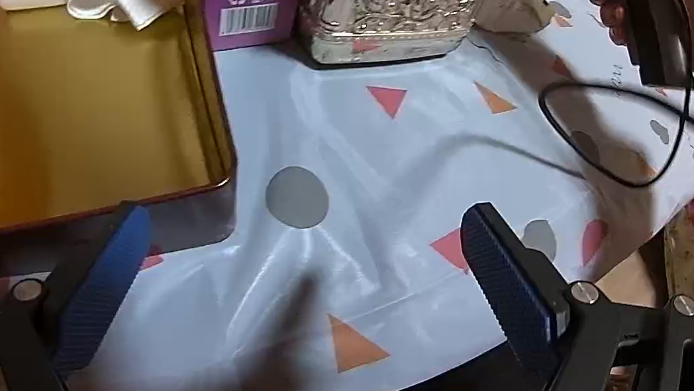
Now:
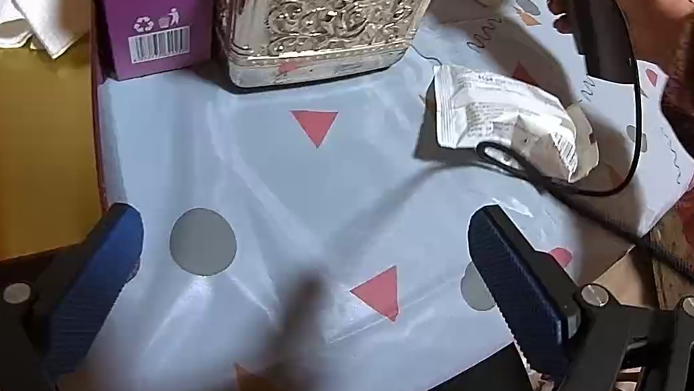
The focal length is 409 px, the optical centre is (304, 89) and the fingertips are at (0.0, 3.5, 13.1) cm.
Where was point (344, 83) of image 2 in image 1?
[409, 65]
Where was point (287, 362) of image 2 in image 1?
[375, 312]
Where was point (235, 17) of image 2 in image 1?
out of view
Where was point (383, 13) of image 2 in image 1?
[451, 1]
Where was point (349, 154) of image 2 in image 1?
[419, 127]
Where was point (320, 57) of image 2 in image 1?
[395, 38]
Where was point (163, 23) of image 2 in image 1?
out of view
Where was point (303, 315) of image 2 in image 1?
[388, 269]
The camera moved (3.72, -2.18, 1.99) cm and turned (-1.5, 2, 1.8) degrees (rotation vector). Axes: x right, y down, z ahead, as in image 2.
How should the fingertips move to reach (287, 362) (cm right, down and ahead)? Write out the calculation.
Match in image 1: (375, 312)
Lens distortion: too large to triangulate
Depth ≈ 14.8 cm
Right of the camera ≈ -0.7 cm
Down from the camera ≈ 11.8 cm
From the fingertips = (right, down, depth) - fingertips = (-0.7, 11.8, 14.8) - (0.0, 3.5, 13.1) = (-0.7, 8.3, 1.7) cm
Would the fingertips close on that exact spot? no
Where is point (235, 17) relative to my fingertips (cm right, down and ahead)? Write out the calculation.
Match in image 1: out of view, so can't triangulate
Depth ≈ 19.8 cm
Right of the camera = (x - centre x) * depth / focal length = (235 - 304) * 19.8 / 409 = -3.3 cm
Down from the camera = (y - centre y) * depth / focal length = (17 - 89) * 19.8 / 409 = -3.5 cm
From the fingertips = (right, down, depth) - fingertips = (-3.3, -3.5, 19.8) - (0.0, 3.5, 13.1) = (-3.3, -7.0, 6.7) cm
Would the fingertips close on that exact spot? no
